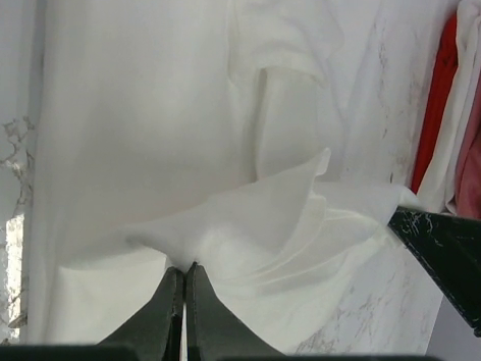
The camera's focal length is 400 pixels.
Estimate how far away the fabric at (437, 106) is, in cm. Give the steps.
True span ≈ 15.4 cm
Endpoints: (423, 176), (456, 13)
Apparent span = √((456 − 423)² + (176 − 13)²) = 166 px
Distance = focal length × true span ÷ apparent span = 400 × 15.4 ÷ 166 = 37.1 cm
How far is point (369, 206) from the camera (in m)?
0.244
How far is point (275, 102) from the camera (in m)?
0.254
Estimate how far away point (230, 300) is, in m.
0.255
